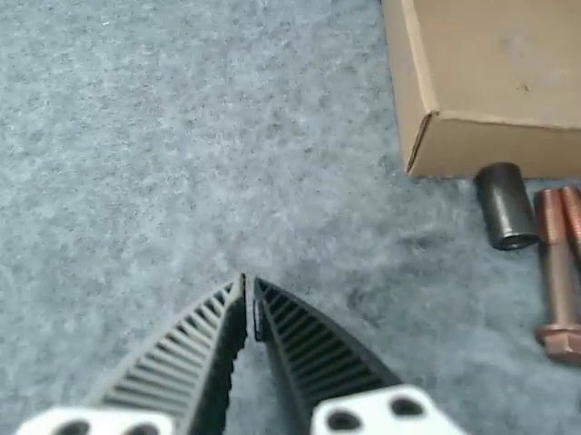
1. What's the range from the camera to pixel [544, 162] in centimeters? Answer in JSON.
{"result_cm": 17.9}
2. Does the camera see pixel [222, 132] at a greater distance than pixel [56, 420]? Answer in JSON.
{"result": true}
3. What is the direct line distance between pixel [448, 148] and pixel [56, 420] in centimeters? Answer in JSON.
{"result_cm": 16.2}
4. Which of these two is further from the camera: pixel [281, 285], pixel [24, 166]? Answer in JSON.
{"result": "pixel [24, 166]"}
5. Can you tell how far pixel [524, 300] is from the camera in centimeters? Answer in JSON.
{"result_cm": 16.1}
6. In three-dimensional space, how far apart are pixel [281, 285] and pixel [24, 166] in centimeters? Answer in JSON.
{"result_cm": 13.8}
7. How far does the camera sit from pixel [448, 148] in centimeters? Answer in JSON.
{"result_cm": 17.3}
